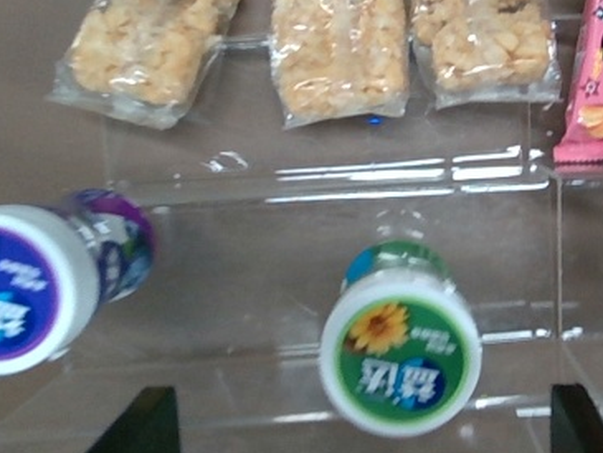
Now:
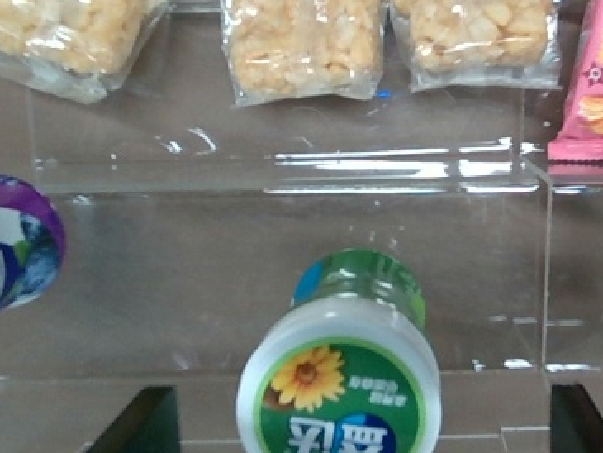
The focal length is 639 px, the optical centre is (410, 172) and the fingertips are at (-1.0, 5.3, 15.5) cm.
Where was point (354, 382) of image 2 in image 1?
[415, 332]
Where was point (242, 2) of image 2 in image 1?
[286, 39]
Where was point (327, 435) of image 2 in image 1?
[392, 375]
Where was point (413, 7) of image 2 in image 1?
[434, 38]
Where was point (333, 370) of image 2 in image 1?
[400, 322]
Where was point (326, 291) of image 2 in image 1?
[384, 266]
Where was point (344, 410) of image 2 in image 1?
[406, 355]
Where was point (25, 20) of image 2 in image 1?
[106, 61]
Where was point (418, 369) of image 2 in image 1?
[464, 324]
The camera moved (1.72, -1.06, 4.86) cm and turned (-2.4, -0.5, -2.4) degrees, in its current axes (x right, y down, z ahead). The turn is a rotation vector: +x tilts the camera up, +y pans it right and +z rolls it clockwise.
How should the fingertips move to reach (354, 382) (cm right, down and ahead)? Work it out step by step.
Match in image 1: (415, 332)
Lens distortion: small
With the camera's turn undone = (415, 332) rotated by (2.4, 0.5, 2.4) degrees = (414, 304)
Shift in y = 304 - 382 = -78 px
Pixels from centre = 304 - 172 = 132 px
Depth = (focal length * move down - pixels from centre * move ahead) / shift = (639 * (-1.06) - 132 * 4.86) / (-78) = (-677.34 - 641.52) / (-78) = -1318.86 / (-78) = 16.9 cm
Right of the camera = (x - centre x) * depth / focal length = (354 - 410) * 16.9 / 639 = -1.5 cm
Down from the camera = (y - centre y) * depth / focal length = (382 - 172) * 16.9 / 639 = 5.6 cm
From the fingertips = (right, down, depth) - fingertips = (-1.5, 5.6, 16.9) - (-1.0, 5.3, 15.5) = (-0.5, 0.3, 1.4) cm
If I closed now, would that point be between the fingertips? maybe
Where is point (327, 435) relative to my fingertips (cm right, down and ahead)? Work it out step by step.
Match in image 1: (392, 375)
Lens distortion: small
With the camera's turn undone = (392, 375) rotated by (2.4, 0.5, 2.4) degrees = (390, 345)
Shift in y = 345 - 435 = -90 px
Pixels from centre = 345 - 172 = 173 px
Depth = (focal length * move down - pixels from centre * move ahead) / shift = (639 * (-1.06) - 173 * 4.86) / (-90) = (-677.34 - 840.78) / (-90) = -1518.12 / (-90) = 16.9 cm
Right of the camera = (x - centre x) * depth / focal length = (327 - 410) * 16.9 / 639 = -2.2 cm
Down from the camera = (y - centre y) * depth / focal length = (435 - 172) * 16.9 / 639 = 7.0 cm
From the fingertips = (right, down, depth) - fingertips = (-2.2, 7.0, 16.9) - (-1.0, 5.3, 15.5) = (-1.2, 1.7, 1.4) cm
If I closed now, would that point be between the fingertips? no
